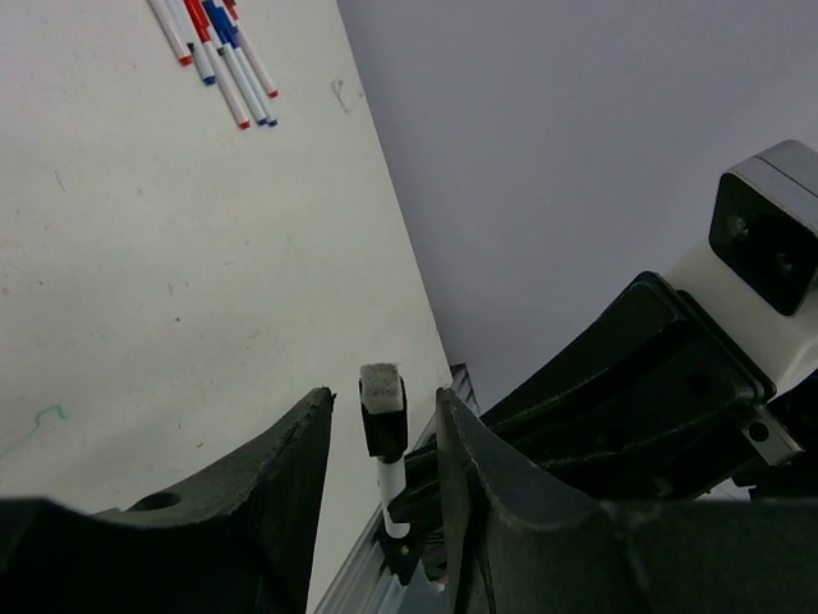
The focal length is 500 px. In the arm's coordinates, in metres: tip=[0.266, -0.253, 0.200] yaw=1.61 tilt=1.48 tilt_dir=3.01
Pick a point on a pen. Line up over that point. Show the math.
Pen: pixel (183, 58)
Spot straight below the gripper: (12, 465)
Error right in the image ≈ 0.000 m
Error up in the image ≈ 0.306 m
Image right, in the arm's axes = (cos(yaw), sin(yaw)) = (cos(1.61), sin(1.61)) = (-0.039, 0.999)
Image up, in the arm's axes = (-sin(yaw), cos(yaw)) = (-0.999, -0.039)
Move = error right × image right + error up × image up = 0.000 × (-0.039, 0.999) + 0.306 × (-0.999, -0.039) = (-0.306, -0.012) m
Target = tip + move = (0.266, -0.253) + (-0.306, -0.012) = (-0.040, -0.265) m
Length of the move = √((-0.306)² + (-0.012)²) = 0.306 m
Lined up before the move (within 0.02 m)? 0.306 ≥ 0.02, so no
